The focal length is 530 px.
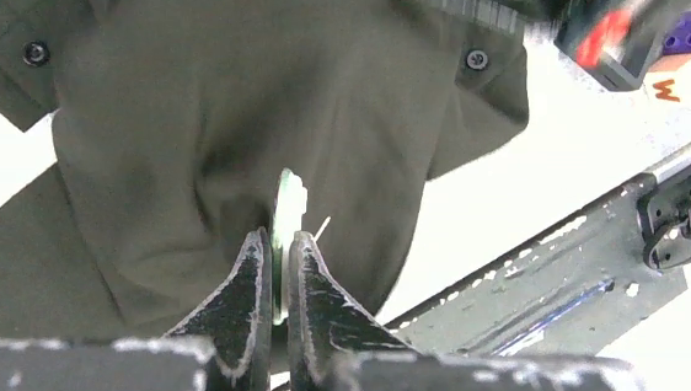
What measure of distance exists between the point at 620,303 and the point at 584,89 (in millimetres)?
177

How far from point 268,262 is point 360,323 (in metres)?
0.037

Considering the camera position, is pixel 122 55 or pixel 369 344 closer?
pixel 369 344

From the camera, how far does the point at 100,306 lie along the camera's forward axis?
0.883 feet

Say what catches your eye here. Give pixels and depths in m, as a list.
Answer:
- brooch (290, 209): 0.138 m

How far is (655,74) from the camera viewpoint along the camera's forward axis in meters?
0.419

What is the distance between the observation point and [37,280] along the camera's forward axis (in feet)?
0.830

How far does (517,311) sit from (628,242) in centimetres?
11.8

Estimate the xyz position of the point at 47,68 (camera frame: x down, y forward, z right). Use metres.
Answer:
(-0.064, 0.248, -0.149)

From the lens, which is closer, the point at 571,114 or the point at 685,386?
the point at 571,114

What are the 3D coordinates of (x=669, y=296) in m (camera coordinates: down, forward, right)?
(0.085, 0.480, 0.272)

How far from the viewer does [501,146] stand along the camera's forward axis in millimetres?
382

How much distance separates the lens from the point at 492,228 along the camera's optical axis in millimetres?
389

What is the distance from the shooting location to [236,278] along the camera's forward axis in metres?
0.103

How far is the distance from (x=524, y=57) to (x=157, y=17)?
0.222m

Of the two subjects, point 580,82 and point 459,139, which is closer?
point 459,139

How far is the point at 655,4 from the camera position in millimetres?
160

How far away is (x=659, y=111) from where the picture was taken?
1.456 feet
